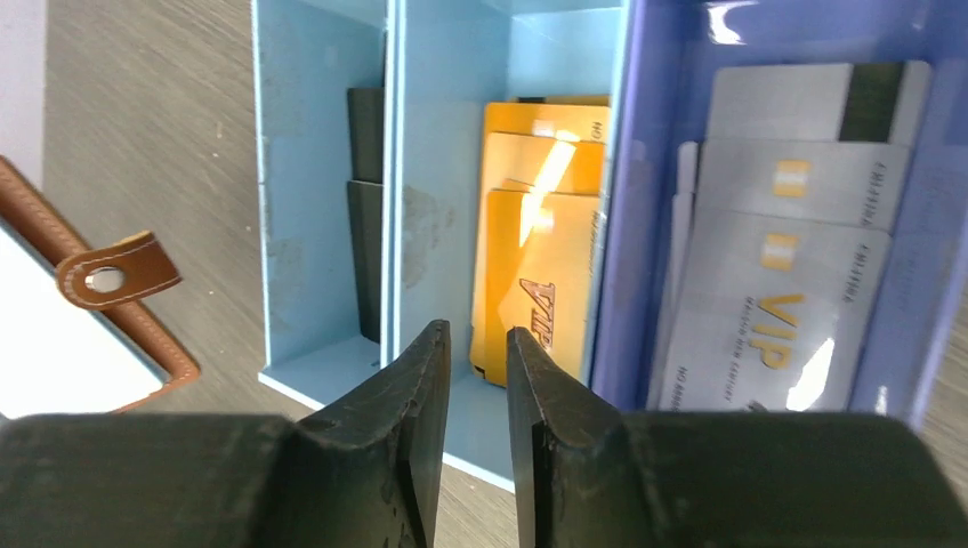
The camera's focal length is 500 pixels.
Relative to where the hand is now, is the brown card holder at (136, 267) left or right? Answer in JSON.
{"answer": "left"}
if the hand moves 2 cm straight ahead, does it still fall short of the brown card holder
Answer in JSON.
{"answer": true}
